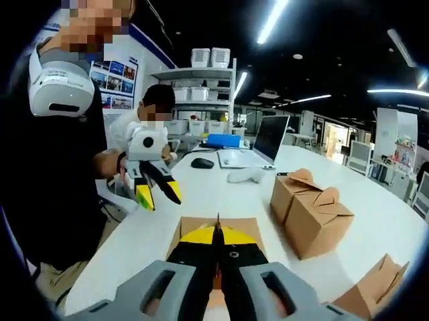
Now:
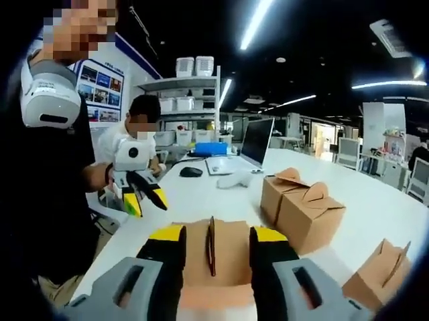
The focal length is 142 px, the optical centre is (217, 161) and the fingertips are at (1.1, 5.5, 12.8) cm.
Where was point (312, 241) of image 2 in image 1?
[318, 246]
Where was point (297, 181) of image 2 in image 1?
[310, 183]
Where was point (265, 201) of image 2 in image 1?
[275, 200]
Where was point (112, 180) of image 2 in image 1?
[125, 170]
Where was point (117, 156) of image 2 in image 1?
[131, 145]
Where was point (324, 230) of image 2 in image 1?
[331, 236]
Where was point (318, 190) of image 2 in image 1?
[329, 195]
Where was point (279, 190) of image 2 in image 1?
[290, 191]
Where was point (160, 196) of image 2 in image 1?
[174, 189]
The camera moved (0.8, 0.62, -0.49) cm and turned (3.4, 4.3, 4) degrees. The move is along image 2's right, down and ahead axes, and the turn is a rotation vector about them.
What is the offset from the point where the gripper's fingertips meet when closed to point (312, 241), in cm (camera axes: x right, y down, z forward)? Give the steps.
Same point in image 1: (318, 246)
Lens distortion: too large to triangulate
Depth ~ 16.5 cm
Right of the camera ~ 15.6 cm
Down from the camera ~ 13.3 cm
Offset = (right, down, depth) - fingertips = (15.6, 13.3, 16.5) - (1.1, 5.5, 12.8) = (14.5, 7.8, 3.7) cm
If I closed now, would that point be between the fingertips? no
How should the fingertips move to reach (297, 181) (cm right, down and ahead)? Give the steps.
Same point in image 1: (310, 183)
Lens distortion: too large to triangulate
Depth ~ 27.0 cm
Right of the camera ~ 17.4 cm
Down from the camera ~ 4.4 cm
Offset = (right, down, depth) - fingertips = (17.4, 4.4, 27.0) - (1.1, 5.5, 12.8) = (16.3, -1.1, 14.2) cm
If I closed now, would that point be between the fingertips? no
